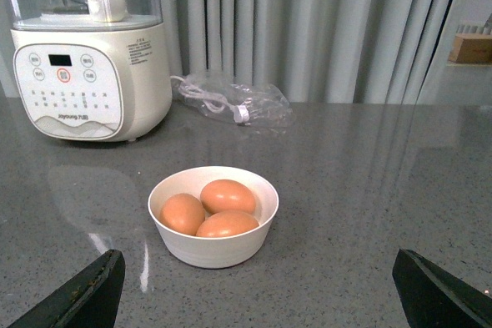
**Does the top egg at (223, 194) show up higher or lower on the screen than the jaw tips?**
The top egg at (223, 194) is higher in the image.

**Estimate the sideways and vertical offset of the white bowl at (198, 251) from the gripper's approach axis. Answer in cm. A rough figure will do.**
Move 3 cm left and 11 cm down.

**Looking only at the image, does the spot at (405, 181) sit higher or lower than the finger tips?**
In the image, the spot at (405, 181) appears higher than the finger tips.

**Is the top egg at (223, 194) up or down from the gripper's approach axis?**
The gripper should go down.

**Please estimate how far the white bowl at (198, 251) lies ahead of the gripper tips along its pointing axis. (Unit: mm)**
131 mm more.

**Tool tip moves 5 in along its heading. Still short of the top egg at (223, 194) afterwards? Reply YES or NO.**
YES

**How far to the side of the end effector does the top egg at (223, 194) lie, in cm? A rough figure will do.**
I'd say 1 cm left.

